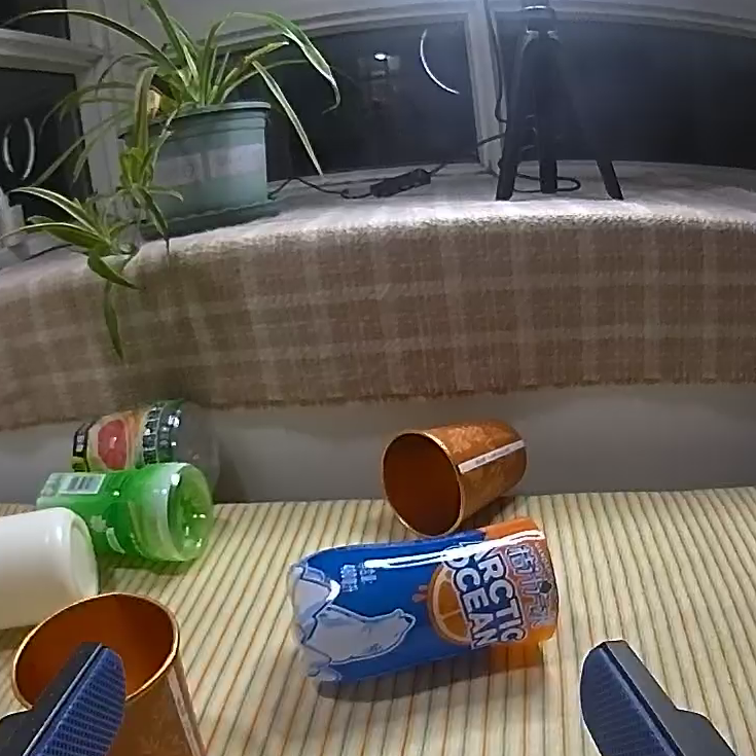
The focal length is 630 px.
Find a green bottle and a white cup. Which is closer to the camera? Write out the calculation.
Green bottle: at (150, 511), depth ≈ 38.3 cm
White cup: at (19, 568), depth ≈ 33.6 cm
Depths: 33.6 < 38.3
Closer to the camera: white cup
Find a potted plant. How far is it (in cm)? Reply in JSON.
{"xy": [179, 84], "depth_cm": 50.1}
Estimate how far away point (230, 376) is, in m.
0.483
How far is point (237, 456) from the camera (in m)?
0.514
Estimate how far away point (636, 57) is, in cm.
92.1
